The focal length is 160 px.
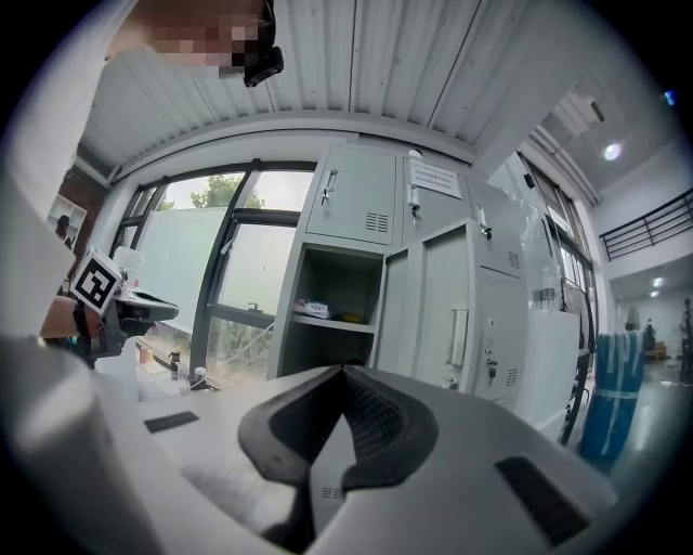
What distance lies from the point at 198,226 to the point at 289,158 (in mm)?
1121

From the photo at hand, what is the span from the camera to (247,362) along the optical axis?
1.038 m

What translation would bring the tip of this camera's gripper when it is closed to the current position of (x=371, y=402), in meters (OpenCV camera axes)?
(0.021, 0.012, -0.032)

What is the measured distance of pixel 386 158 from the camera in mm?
536

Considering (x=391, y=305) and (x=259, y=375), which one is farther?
(x=259, y=375)

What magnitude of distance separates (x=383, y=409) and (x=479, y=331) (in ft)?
0.694

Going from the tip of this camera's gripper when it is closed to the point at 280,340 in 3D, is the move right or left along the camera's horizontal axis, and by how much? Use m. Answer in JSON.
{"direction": "left", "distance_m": 0.163}

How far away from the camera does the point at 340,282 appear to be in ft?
2.754

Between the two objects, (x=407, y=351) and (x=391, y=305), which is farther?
(x=391, y=305)

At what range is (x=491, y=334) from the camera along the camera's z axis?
16.08 inches

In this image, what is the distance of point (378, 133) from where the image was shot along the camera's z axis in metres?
1.123

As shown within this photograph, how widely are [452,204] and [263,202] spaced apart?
1.481 m

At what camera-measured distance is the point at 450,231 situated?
0.860ft

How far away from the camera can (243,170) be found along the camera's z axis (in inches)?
53.42

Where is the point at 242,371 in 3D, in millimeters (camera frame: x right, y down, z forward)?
(-791, 685, 1026)

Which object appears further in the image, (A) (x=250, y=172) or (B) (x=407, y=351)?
(A) (x=250, y=172)

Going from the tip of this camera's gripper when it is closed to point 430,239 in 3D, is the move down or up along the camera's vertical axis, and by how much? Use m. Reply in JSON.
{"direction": "up", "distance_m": 0.139}

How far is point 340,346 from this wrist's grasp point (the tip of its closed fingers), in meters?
0.735

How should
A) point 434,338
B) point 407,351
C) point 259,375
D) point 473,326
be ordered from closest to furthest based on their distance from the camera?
point 473,326
point 434,338
point 407,351
point 259,375

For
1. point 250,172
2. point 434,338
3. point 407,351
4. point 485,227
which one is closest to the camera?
point 434,338

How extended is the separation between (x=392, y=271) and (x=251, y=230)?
1.283m

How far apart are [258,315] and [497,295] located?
52.03 inches

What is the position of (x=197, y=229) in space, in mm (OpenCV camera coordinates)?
(-1446, -504, 1227)

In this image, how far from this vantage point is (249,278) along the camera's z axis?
1.148m

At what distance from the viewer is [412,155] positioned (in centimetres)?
54.9

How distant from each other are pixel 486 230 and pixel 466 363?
531 millimetres

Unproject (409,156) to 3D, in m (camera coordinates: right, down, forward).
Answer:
(0.258, -0.506, 0.546)
